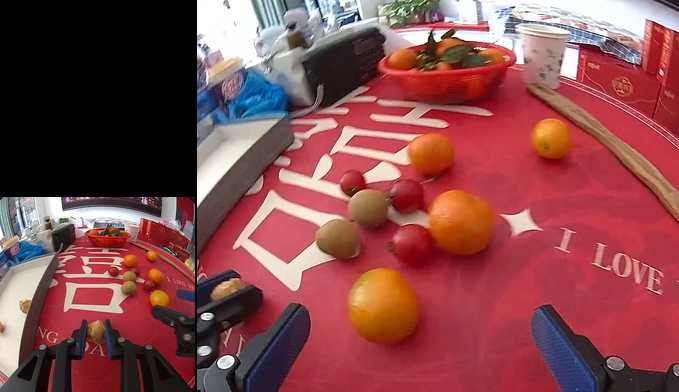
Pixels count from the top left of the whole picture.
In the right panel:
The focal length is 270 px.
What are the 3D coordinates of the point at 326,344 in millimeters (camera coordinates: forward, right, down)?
(120, -61, 81)

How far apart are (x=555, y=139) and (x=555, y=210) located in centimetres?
5.9

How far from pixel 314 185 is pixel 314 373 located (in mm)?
162

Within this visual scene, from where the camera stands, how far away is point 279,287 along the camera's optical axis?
5.84 inches

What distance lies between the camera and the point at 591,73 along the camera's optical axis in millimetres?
1019

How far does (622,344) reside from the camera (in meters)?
0.10

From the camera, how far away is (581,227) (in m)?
0.16

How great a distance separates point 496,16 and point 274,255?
1.65 metres

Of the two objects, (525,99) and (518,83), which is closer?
(525,99)

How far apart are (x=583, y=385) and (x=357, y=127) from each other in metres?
0.30

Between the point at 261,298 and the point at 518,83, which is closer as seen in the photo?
the point at 261,298

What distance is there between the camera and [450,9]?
1539mm

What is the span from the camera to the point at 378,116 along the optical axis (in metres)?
0.30

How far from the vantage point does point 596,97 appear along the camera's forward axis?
312mm

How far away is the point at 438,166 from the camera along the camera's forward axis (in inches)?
7.64

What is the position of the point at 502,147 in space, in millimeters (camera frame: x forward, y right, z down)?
(231, 57, -44)

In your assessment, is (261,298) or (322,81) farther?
(322,81)
